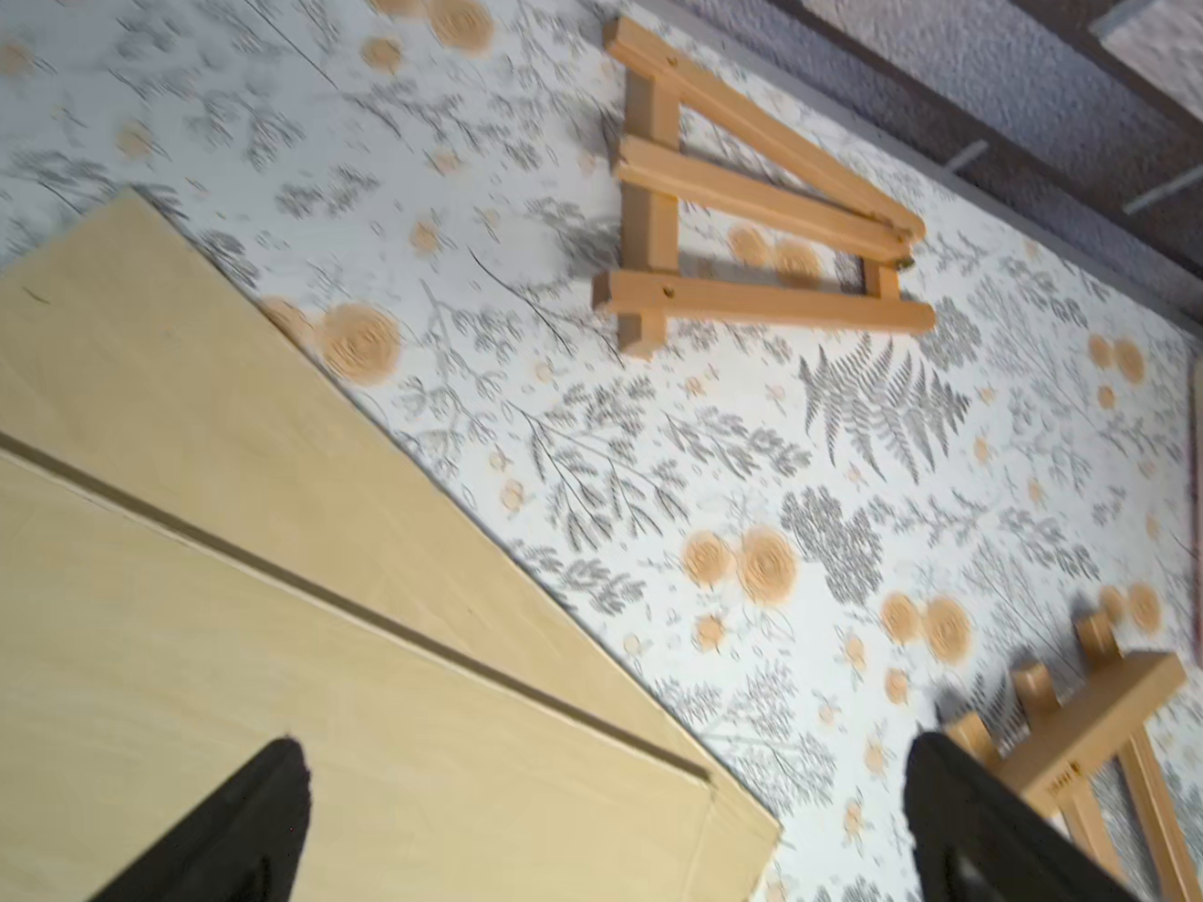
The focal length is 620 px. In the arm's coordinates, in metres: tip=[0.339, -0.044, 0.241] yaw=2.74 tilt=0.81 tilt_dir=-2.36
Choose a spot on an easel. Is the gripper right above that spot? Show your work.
Easel: at (1085, 730)
Where the gripper would land: (426, 650)
Error right in the picture ≈ 0.396 m
Error up in the picture ≈ -0.053 m
Picture right, in the arm's axes = (cos(yaw), sin(yaw)) = (cos(2.74), sin(2.74)) = (-0.920, 0.391)
Picture up, in the arm's axes = (-sin(yaw), cos(yaw)) = (-0.391, -0.920)
Move = error right × picture right + error up × picture up = 0.396 × (-0.920, 0.391) + (-0.053) × (-0.391, -0.920) = (-0.344, 0.204) m
Target = tip + move = (0.339, -0.044) + (-0.344, 0.204) = (-0.005, 0.160) m
Length of the move = √((-0.344)² + 0.204²) = 0.400 m
Lined up (within 0.02 m)? 0.400 ≥ 0.02, so no
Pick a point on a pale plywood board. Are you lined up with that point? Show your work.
Pale plywood board: at (3, 670)
Where the gripper would land: (426, 650)
Error right in the picture ≈ -0.157 m
Error up in the picture ≈ -0.002 m
Picture right, in the arm's axes = (cos(yaw), sin(yaw)) = (cos(2.74), sin(2.74)) = (-0.920, 0.391)
Picture up, in the arm's axes = (-sin(yaw), cos(yaw)) = (-0.391, -0.920)
Move = error right × picture right + error up × picture up = -0.157 × (-0.920, 0.391) + (-0.002) × (-0.391, -0.920) = (0.145, -0.060) m
Target = tip + move = (0.339, -0.044) + (0.145, -0.060) = (0.484, -0.104) m
Length of the move = √(0.145² + (-0.060)²) = 0.157 m
Lined up (within 0.02 m)? 0.157 ≥ 0.02, so no
